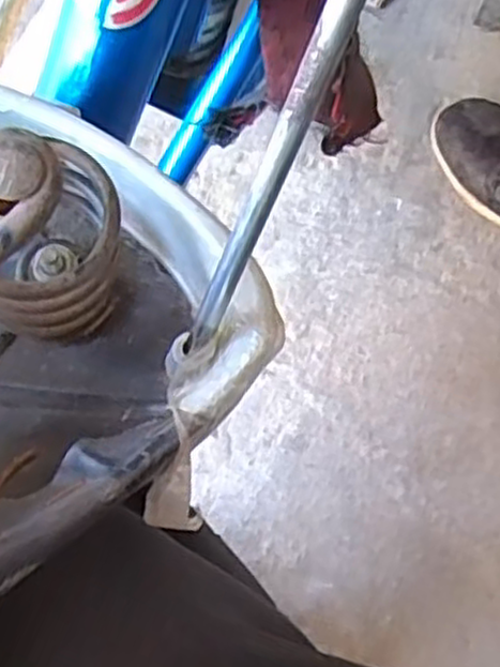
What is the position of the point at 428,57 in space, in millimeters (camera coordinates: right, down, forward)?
(174, -270, 785)

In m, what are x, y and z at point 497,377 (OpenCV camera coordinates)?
(0.212, 0.038, 0.699)

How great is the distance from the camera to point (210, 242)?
0.212 metres

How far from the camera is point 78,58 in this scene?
243 mm

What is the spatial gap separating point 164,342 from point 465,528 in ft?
1.661

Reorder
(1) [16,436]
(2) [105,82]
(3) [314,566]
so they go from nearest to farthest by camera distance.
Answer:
(1) [16,436]
(2) [105,82]
(3) [314,566]

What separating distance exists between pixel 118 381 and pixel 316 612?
1.612 feet

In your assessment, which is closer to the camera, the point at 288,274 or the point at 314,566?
the point at 314,566

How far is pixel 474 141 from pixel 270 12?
43.8 centimetres

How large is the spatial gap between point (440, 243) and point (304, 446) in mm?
224

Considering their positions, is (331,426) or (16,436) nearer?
(16,436)

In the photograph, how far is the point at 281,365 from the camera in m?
0.702

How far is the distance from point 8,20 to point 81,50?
17.9 cm

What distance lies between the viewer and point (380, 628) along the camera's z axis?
2.124 feet

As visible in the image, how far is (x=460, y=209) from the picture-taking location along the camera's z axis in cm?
74.3

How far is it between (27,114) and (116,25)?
40 mm

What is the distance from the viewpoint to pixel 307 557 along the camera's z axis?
0.661 metres

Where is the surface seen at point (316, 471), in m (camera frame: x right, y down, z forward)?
(0.055, 0.116, 0.679)

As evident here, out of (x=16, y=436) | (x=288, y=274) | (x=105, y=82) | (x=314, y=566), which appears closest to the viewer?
(x=16, y=436)

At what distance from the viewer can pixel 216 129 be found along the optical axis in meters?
0.346

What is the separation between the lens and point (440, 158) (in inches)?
29.38

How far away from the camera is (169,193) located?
0.217 m

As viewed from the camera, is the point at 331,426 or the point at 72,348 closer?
the point at 72,348
